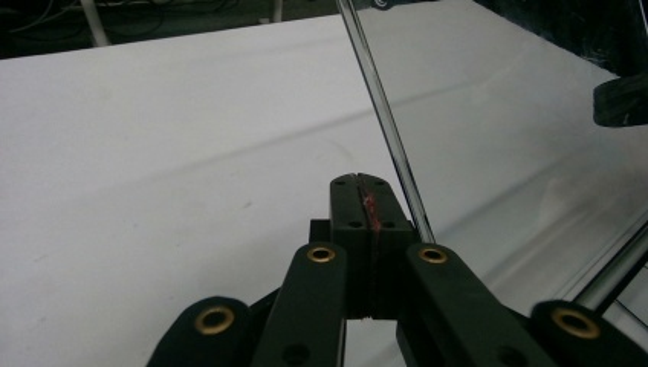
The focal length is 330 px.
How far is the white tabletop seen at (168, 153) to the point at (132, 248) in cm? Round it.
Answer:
6
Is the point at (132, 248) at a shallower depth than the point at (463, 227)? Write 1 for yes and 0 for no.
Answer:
1
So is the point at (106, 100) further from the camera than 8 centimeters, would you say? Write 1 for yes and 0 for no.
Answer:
1
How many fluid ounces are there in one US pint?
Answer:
There are 16 US fluid ounces in one US pint.
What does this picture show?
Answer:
A black robotic gripper with its jaws closed is seen over a plain white surface, with metal rods nearby.
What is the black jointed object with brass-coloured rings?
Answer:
A robotic gripper
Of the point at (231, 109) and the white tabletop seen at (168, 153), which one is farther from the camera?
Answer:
point at (231, 109)
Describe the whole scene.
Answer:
A black gripper reaches in from the bottom of the view, with its two jaws together and a bit of red between them. Beyond it is a mostly bare white surface with faint shadows and a shiny metal rod. Dark areas, including some cables, are visible past the edges of the surface.
